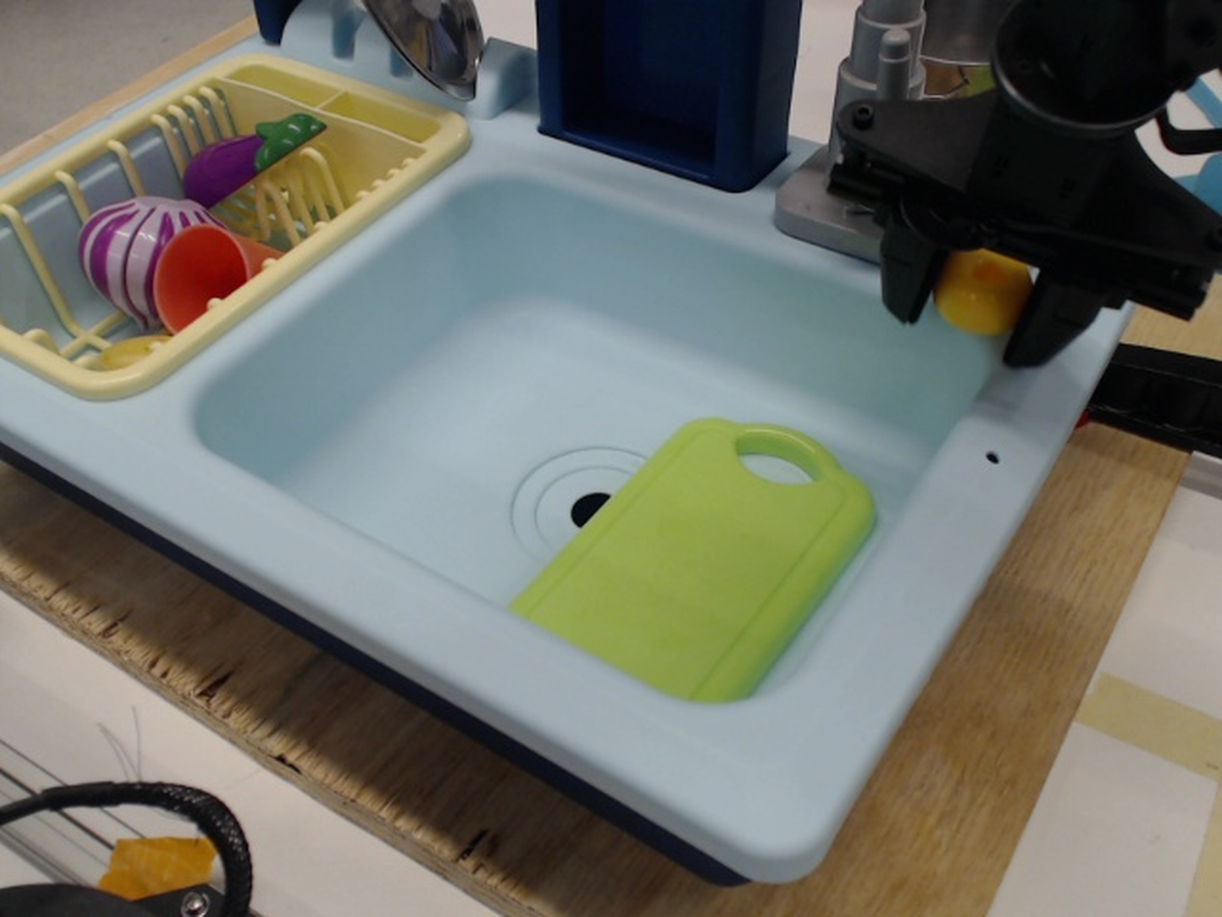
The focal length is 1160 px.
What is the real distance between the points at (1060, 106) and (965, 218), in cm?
6.5
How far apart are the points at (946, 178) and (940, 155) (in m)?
0.007
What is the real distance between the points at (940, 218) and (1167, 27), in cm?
8.7
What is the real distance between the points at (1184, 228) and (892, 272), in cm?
7.5
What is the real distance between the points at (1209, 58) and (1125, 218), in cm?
6.0
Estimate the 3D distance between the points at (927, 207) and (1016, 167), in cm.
3.4
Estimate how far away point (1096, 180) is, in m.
0.268
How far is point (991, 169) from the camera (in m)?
0.279
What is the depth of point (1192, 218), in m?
0.285
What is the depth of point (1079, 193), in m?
0.273
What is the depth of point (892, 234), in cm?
31.3
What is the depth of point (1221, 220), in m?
0.284
